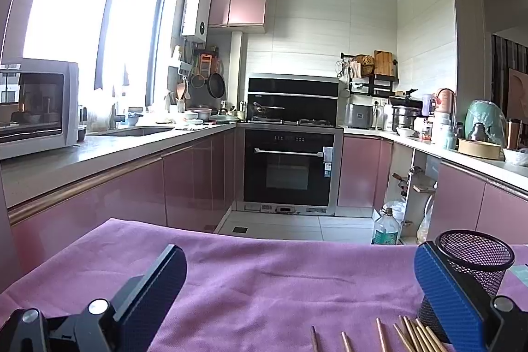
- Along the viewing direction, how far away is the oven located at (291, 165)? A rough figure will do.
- The oven located at (291, 165) appears at a camera distance of 239 centimeters.
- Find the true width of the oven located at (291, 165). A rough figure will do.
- The width of the oven located at (291, 165) is 83 centimeters.
